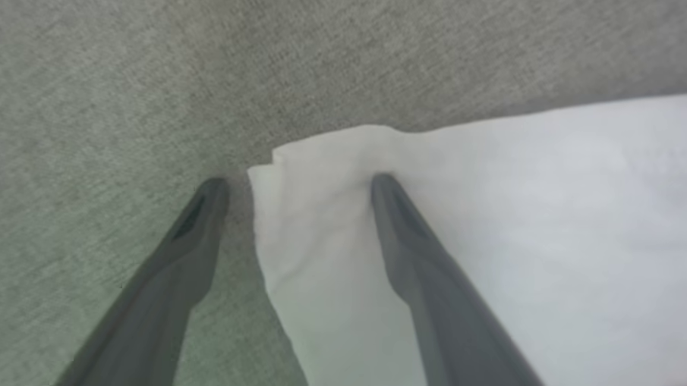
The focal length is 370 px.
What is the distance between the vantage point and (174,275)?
7.5 cm

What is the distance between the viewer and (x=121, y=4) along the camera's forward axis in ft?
0.310

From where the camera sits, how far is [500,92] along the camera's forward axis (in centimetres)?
11.4

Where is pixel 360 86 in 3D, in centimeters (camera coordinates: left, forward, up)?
(-0.5, 10.9, 3.2)

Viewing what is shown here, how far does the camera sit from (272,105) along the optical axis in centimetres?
10.7

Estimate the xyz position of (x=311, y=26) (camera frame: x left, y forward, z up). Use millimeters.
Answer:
(9, 104, 49)

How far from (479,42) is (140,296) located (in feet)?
0.362

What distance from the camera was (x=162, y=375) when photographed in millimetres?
70

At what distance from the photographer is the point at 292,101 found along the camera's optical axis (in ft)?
0.354

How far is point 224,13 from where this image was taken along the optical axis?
0.328ft

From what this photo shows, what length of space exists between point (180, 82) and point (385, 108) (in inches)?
2.38

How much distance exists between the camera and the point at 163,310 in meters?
0.070

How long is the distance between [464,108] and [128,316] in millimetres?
102

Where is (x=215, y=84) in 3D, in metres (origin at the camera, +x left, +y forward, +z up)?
(0.037, 0.103, 0.032)

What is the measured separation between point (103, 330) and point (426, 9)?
0.111 m

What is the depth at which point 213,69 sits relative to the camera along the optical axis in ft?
0.336

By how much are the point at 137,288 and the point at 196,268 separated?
1.5 cm

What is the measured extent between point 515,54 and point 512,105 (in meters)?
0.015
